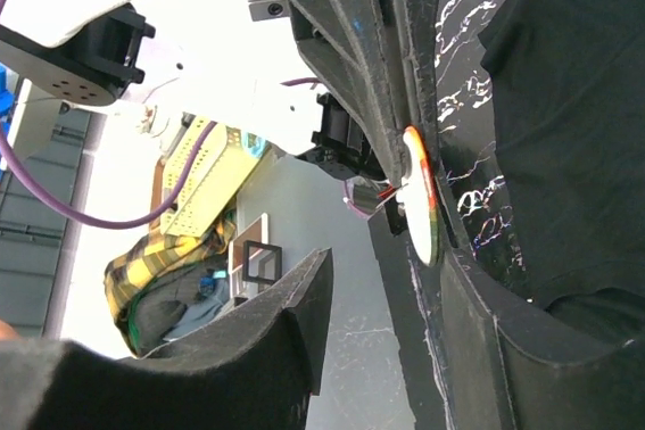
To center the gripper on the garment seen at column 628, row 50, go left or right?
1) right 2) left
1

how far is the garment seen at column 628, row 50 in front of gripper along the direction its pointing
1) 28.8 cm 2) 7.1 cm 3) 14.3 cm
1

